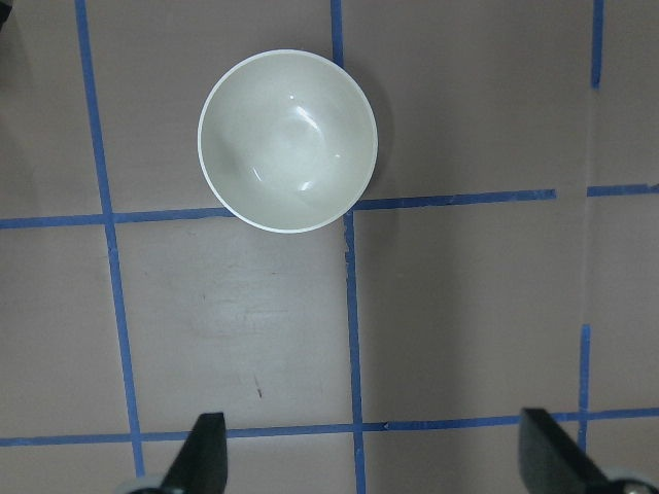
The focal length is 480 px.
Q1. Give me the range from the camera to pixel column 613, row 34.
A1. I'd estimate 43.9 cm.

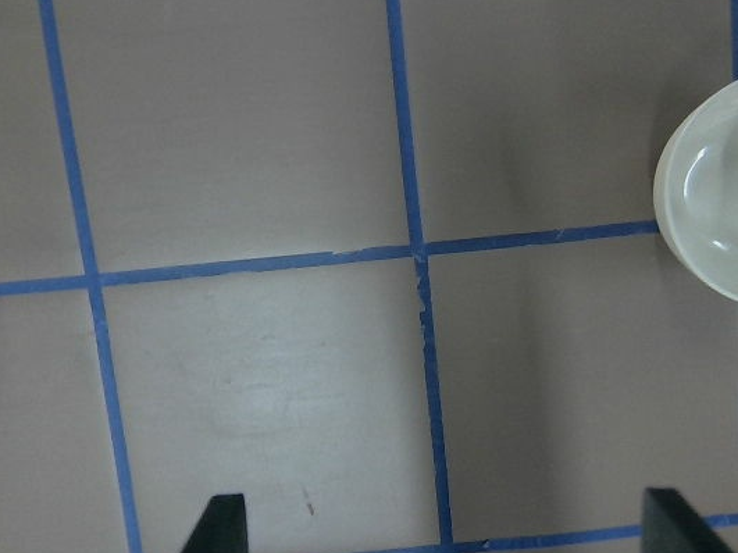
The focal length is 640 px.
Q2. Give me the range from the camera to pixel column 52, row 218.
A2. I'd estimate 47.8 cm.

